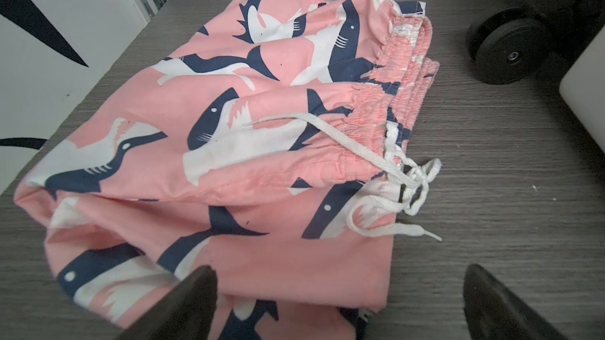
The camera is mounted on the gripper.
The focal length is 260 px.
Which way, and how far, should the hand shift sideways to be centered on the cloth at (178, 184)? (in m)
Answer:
0.089 left
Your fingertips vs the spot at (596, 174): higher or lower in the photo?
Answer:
lower
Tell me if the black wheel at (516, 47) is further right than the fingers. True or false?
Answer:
true
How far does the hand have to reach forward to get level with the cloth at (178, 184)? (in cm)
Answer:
6.1
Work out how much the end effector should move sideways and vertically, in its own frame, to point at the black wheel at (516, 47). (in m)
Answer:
0.157 right, 0.054 up
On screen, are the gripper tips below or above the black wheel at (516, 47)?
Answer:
below
